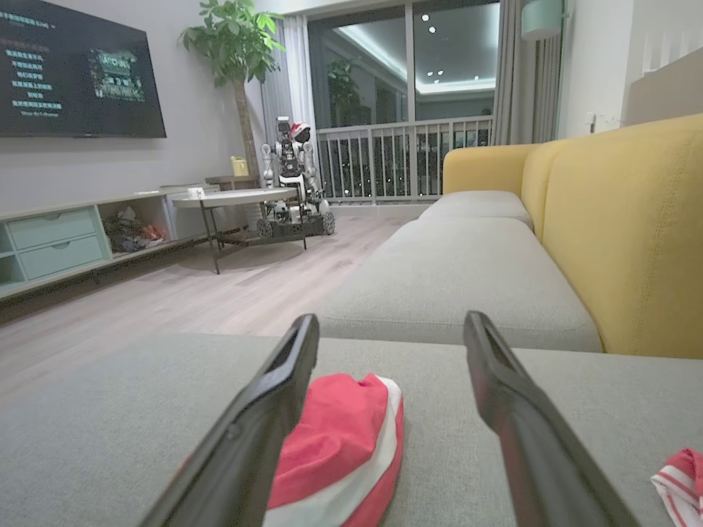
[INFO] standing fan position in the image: Standing fan not found
[INFO] estimated depth of pixel (118, 174): 9 ft
[INFO] pixel (143, 360) z-depth: 2 ft
[INFO] yellow backrest in frame: Yes
